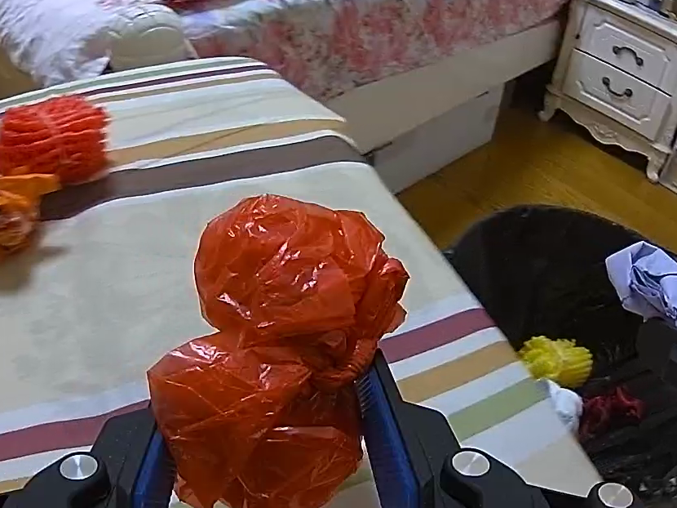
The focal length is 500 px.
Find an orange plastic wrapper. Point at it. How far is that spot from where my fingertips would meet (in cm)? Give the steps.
Where the fingertips would meet: at (271, 377), depth ≈ 13.1 cm
Orange plastic wrapper: at (254, 407), depth ≈ 8.9 cm
Ahead = object depth − fingertip depth = 8.9 − 13.1 = -4.2 cm
Right of the fingertips ≈ -0.3 cm
Down from the fingertips ≈ -0.5 cm
Total distance = √(ahead² + right² + down²) = √((-4.2)² + (-0.3)² + (-0.5)²) = 4.2 cm
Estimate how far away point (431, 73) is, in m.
1.03
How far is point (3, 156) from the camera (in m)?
0.23
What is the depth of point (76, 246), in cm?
23.3
